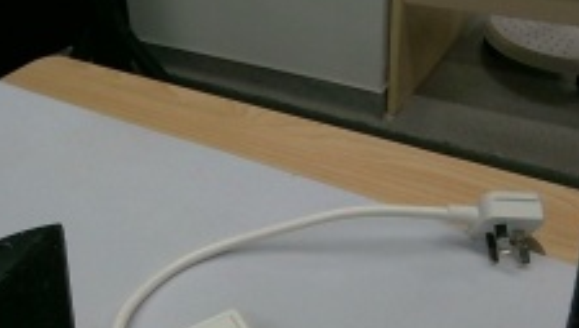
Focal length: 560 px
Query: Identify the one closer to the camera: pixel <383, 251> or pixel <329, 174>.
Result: Pixel <383, 251>.
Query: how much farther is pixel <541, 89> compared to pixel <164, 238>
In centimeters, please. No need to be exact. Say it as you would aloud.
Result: One hundred thirty-two centimetres.
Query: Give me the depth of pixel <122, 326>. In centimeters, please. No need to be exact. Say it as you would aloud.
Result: Thirty centimetres.
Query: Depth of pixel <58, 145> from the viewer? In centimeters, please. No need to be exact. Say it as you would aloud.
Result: Forty-six centimetres.
